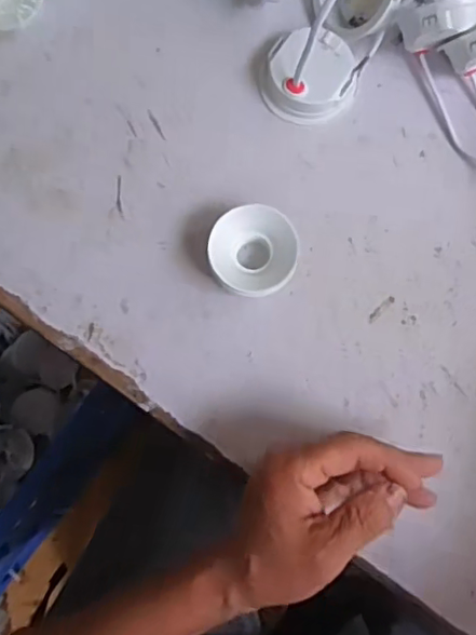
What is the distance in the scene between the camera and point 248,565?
1.091 ft

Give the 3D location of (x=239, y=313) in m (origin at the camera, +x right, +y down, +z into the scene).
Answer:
(0.001, -0.005, 0.422)

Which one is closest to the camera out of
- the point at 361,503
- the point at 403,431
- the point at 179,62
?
the point at 361,503

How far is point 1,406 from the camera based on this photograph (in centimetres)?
99.5

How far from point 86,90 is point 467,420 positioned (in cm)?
35.1

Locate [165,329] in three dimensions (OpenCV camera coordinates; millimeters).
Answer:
(-48, 6, 419)

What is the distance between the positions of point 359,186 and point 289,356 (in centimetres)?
13.0

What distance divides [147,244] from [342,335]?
5.77 inches

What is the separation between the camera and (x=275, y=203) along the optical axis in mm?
434

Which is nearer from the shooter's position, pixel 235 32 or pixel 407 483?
pixel 407 483

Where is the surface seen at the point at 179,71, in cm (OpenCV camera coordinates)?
(-4.3, -18.4, 44.8)

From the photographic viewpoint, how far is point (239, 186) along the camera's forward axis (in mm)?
437

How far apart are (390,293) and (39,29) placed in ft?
1.063

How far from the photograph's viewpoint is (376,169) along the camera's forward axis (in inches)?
17.04

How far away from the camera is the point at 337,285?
1.385 ft

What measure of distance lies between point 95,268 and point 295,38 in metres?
0.212

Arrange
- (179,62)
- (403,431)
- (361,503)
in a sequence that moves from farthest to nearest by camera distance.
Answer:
(179,62), (403,431), (361,503)

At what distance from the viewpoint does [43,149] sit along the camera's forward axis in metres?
0.443

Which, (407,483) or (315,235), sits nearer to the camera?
(407,483)

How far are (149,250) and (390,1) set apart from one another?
0.235 meters

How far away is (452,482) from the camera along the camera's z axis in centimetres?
40.5

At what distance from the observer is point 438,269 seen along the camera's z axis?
422 millimetres

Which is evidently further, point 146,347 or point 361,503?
point 146,347
